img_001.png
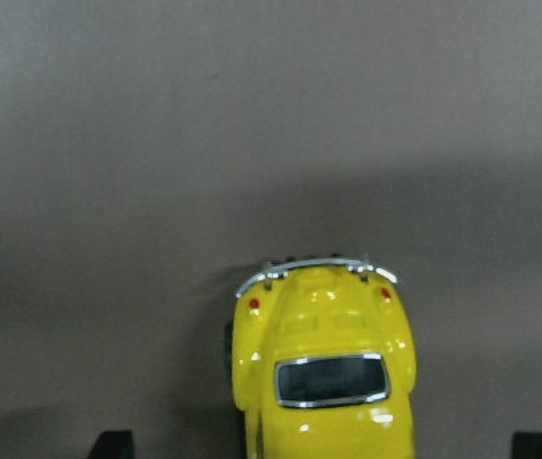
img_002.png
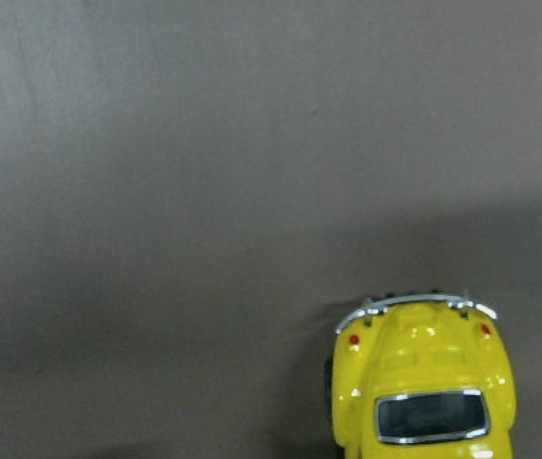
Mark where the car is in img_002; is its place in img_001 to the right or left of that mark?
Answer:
Left.
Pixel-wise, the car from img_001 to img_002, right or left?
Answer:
Right.
